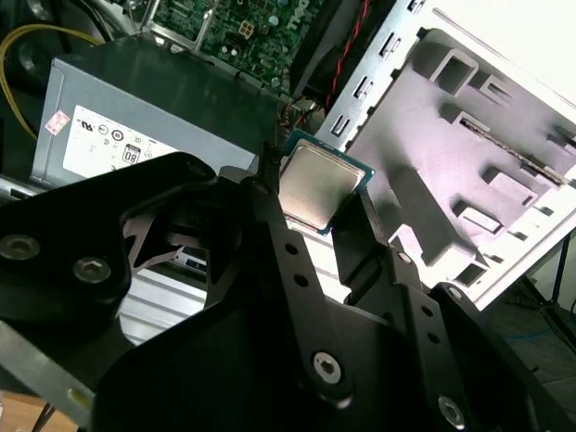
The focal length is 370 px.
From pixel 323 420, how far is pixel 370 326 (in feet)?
0.10

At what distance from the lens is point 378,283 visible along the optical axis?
0.387 feet

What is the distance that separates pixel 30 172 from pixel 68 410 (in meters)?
0.21

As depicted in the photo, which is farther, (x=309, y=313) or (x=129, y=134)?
(x=129, y=134)

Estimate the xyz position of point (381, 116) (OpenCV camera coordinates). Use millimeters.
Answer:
(92, -98, 359)

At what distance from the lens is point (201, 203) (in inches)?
4.21

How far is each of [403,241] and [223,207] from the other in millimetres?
365

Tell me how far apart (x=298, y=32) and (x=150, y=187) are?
0.869 feet

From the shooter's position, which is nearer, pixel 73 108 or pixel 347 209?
pixel 347 209

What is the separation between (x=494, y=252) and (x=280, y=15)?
1.222 feet

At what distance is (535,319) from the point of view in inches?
68.39

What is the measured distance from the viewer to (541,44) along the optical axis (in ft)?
1.07

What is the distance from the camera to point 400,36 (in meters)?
0.17

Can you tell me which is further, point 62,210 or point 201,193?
point 201,193

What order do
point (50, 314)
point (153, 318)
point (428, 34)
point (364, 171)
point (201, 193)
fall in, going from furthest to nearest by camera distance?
point (153, 318)
point (428, 34)
point (364, 171)
point (201, 193)
point (50, 314)

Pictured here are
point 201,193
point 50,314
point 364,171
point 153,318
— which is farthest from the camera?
point 153,318

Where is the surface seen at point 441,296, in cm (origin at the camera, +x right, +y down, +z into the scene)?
(4.8, 2.5, 11.6)

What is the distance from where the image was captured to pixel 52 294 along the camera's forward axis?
0.198 ft

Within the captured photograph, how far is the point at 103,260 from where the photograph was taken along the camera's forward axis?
69 mm

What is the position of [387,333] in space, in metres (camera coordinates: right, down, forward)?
(0.024, 0.028, 0.089)

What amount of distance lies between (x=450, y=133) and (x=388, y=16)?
23.4 cm

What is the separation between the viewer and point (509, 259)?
463mm

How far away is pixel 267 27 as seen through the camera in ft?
0.99
